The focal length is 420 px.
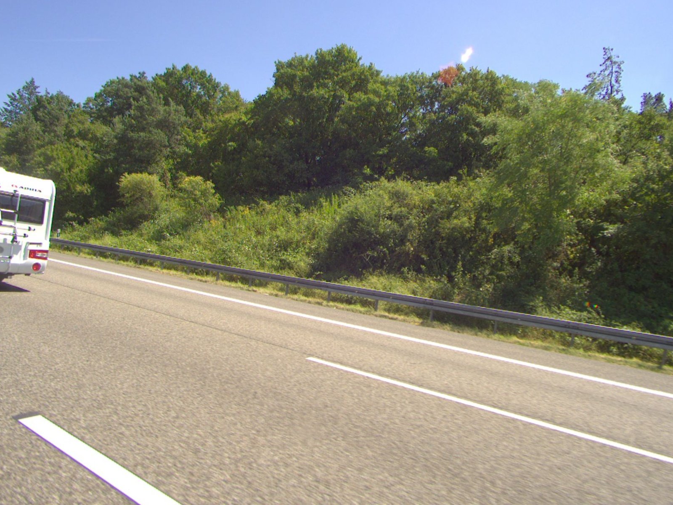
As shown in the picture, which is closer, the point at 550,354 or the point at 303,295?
the point at 550,354

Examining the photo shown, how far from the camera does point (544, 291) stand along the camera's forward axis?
49.5 feet

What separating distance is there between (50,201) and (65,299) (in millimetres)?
2064

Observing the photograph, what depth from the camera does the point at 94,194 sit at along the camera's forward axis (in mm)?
34154

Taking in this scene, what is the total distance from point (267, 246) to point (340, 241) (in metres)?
4.14

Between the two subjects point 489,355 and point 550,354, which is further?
point 550,354

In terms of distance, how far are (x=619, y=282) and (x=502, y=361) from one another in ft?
30.7

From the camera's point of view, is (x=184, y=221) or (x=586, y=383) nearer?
(x=586, y=383)

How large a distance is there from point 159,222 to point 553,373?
27.8 m

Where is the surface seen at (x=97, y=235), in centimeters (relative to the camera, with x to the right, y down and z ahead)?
(-1651, -109, 2890)

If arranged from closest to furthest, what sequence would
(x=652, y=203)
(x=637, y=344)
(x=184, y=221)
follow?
(x=637, y=344), (x=652, y=203), (x=184, y=221)

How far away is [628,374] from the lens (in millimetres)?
8723

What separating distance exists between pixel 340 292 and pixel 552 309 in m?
7.34

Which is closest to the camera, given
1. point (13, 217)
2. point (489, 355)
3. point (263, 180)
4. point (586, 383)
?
point (586, 383)

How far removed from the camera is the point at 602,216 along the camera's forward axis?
16833 millimetres

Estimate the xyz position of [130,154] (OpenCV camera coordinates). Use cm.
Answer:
(-1785, -815, 3642)

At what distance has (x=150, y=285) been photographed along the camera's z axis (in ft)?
45.3

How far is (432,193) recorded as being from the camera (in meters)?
19.1

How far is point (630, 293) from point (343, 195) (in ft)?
53.3

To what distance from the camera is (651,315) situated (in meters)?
13.0

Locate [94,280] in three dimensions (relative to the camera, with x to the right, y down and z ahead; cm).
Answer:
(-775, 86, 1337)

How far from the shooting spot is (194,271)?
21.8 meters

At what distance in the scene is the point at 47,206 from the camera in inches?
371
